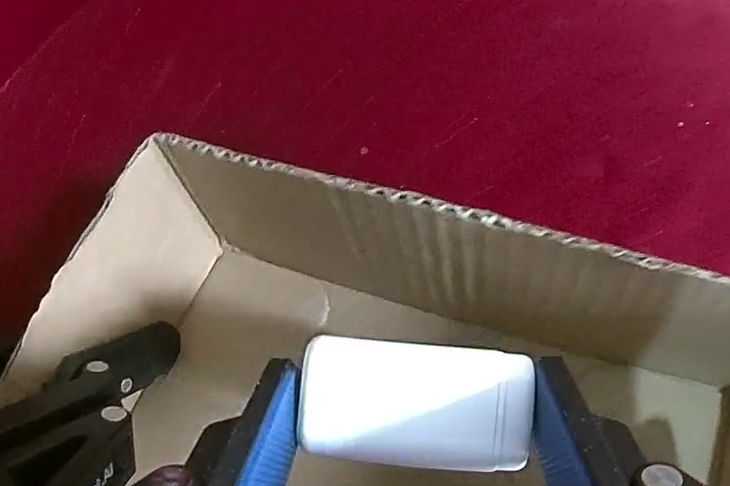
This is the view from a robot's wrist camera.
Could you tell me how long the white charger block @ x=384, y=402 is in the real world? Answer: Roughly 5 cm.
What depth does the camera see the white charger block @ x=384, y=402 at? Answer: About 11 cm.
